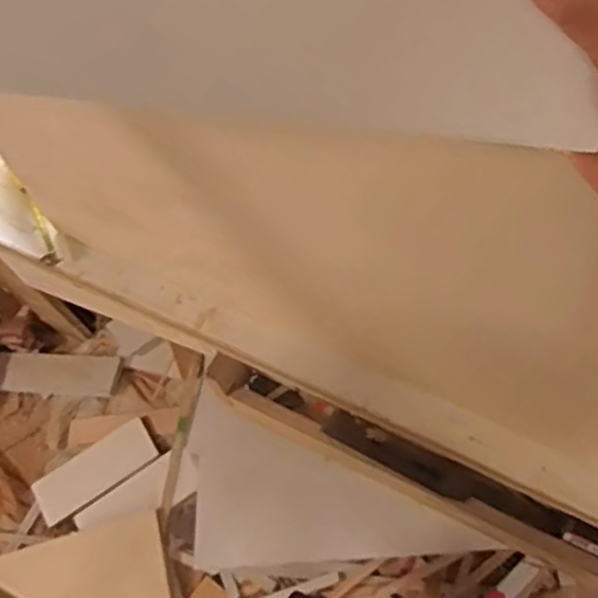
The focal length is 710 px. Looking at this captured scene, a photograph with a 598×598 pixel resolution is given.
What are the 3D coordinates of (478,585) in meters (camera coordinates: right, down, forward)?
(0.317, 0.502, 1.234)

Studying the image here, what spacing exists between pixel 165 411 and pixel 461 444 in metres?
0.910

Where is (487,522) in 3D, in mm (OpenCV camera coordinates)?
(214, 252, 793)

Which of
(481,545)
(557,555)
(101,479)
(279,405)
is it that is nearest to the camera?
(557,555)

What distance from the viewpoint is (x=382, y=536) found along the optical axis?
4.123 ft

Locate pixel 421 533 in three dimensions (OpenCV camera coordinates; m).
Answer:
(0.217, 0.411, 1.245)

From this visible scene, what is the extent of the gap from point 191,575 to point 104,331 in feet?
1.647

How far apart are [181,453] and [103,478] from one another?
0.151 m

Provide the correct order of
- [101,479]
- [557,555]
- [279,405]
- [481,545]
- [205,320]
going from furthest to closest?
[101,479], [481,545], [279,405], [557,555], [205,320]

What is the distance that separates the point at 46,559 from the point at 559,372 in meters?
1.077

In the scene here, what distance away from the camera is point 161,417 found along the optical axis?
142.3 cm

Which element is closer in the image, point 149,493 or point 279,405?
point 279,405

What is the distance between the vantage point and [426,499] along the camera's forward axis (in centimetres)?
82.3

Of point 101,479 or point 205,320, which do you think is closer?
point 205,320

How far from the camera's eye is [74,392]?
1.477 metres

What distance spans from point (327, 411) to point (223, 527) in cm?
55.1

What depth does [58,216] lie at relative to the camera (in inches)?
28.52

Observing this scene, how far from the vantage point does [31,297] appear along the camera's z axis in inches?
55.20

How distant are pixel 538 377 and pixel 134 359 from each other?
1.034 metres

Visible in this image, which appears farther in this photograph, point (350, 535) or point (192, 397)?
point (192, 397)

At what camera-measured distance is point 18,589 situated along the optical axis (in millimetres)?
1322

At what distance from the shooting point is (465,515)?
2.630ft

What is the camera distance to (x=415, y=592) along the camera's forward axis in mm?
1258
